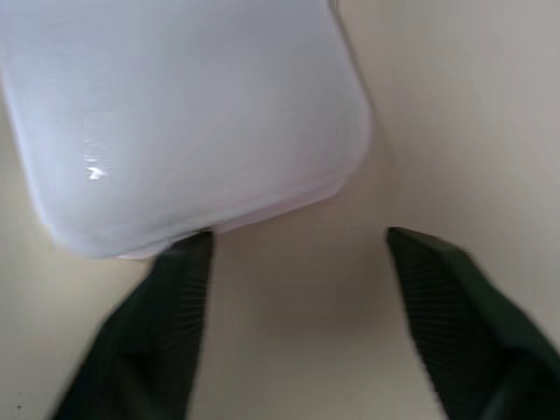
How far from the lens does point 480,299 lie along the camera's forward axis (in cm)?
6.3

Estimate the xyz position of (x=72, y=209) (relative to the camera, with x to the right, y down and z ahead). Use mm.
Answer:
(-48, 0, 82)

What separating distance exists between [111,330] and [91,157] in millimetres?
43

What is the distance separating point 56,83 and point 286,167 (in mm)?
61

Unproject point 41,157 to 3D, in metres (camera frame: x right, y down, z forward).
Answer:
(-0.057, -0.013, 0.084)

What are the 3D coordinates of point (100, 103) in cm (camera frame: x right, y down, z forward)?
(-4.3, -2.6, 8.5)

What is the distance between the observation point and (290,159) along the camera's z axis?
85 mm

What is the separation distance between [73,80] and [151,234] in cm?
4.4

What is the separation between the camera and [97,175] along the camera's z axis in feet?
0.269

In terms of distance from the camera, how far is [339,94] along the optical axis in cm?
9.0

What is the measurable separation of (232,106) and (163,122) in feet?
0.058

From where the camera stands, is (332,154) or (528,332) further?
(332,154)

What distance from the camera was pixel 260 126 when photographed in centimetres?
8.6

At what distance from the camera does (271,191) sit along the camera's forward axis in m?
0.085

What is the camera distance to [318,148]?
8.7cm

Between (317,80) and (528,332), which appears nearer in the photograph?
(528,332)

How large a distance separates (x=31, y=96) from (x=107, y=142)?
0.077 feet

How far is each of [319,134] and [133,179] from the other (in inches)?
1.85

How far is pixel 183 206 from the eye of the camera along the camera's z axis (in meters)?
0.083

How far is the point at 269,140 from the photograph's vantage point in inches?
3.36
